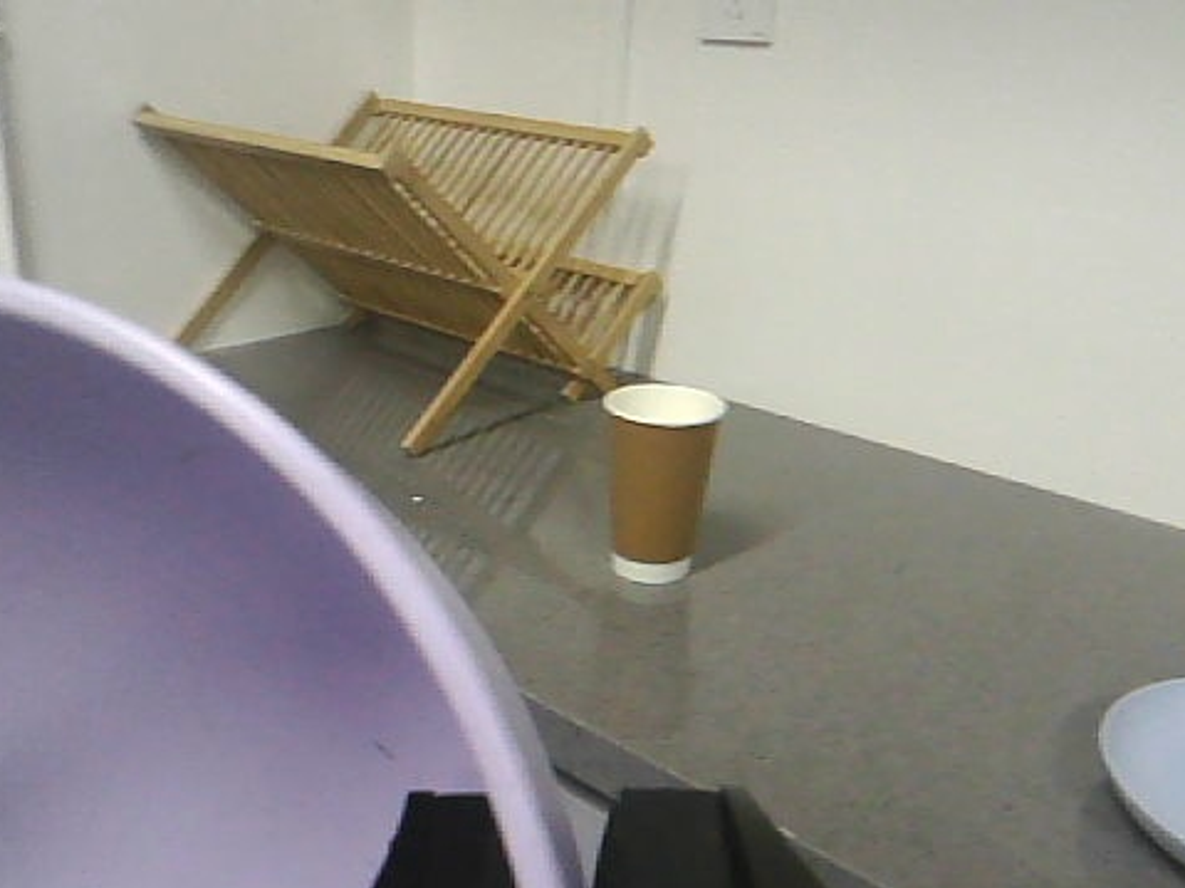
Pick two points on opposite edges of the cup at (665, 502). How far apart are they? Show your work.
Real span ≈ 14.7 cm
Edge pixels: (665, 384), (665, 582)
Span in pixels = 582 - 384 = 198 px
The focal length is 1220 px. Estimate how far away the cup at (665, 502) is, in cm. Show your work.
Distance = focal length × real span / span in pixels = 1220 × 14.7 / 198 = 90.6 cm
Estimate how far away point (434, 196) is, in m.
1.069
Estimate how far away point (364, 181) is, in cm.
108.4
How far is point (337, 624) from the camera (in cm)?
14.3
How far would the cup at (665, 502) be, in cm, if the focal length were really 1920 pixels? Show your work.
Distance = focal length × real span / span in pixels = 1920 × 14.7 / 198 = 142.5 cm
